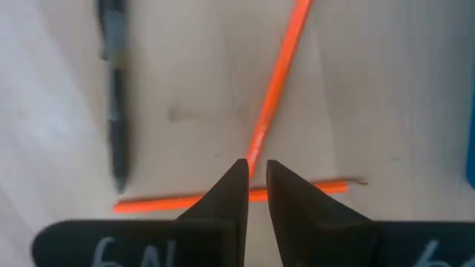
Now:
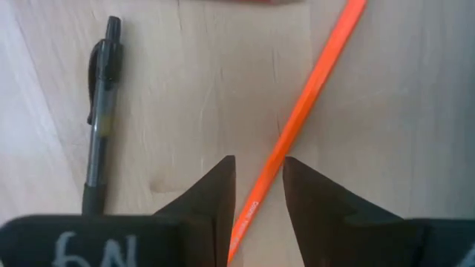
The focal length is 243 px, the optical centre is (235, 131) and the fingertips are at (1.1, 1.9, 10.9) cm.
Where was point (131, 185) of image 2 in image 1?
[150, 116]
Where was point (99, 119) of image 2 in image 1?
[113, 54]
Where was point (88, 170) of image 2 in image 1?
[109, 104]
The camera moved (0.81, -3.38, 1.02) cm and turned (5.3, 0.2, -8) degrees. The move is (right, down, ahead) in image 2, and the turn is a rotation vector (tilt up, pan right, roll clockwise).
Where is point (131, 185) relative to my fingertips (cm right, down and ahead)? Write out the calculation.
Same point in image 1: (150, 116)
Lens distortion: small
Without the rotation = (150, 116) rotated by (-5.3, -0.2, 8) degrees = (151, 127)
Parallax in y = 127 − 185 = -58 px
Pixels from centre = 127 − 131 = -4 px
Depth = (focal length × move down − pixels from centre × move ahead) / parallax = (243 × (-3.38) − (-4) × 1.02) / (-58) = (-821.34 − (-4.08)) / (-58) = -817.26 / (-58) = 14.1 cm
Right of the camera = (x − centre x) × depth / focal length = (131 − 235) × 14.1 / 243 = -6.0 cm
Down from the camera = (y − centre y) × depth / focal length = (185 − 131) × 14.1 / 243 = 3.1 cm
From the fingertips = (right, down, depth) − fingertips = (-6.0, 3.1, 14.1) − (1.1, 1.9, 10.9) = (-7.1, 1.2, 3.2) cm
Would the fingertips close on that exact spot? no
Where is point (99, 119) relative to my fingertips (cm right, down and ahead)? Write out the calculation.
Same point in image 1: (113, 54)
Lens distortion: small
Without the rotation = (113, 54) rotated by (-5.3, -0.2, 8) degrees = (125, 62)
Parallax in y = 62 − 119 = -57 px
Pixels from centre = 62 − 131 = -69 px
Depth = (focal length × move down − pixels from centre × move ahead) / parallax = (243 × (-3.38) − (-69) × 1.02) / (-57) = (-821.34 − (-70.38)) / (-57) = -750.96 / (-57) = 13.2 cm
Right of the camera = (x − centre x) × depth / focal length = (99 − 235) × 13.2 / 243 = -7.4 cm
Down from the camera = (y − centre y) × depth / focal length = (119 − 131) × 13.2 / 243 = -0.7 cm
From the fingertips = (right, down, depth) − fingertips = (-7.4, -0.7, 13.2) − (1.1, 1.9, 10.9) = (-8.5, -2.6, 2.3) cm
Would the fingertips close on that exact spot? no
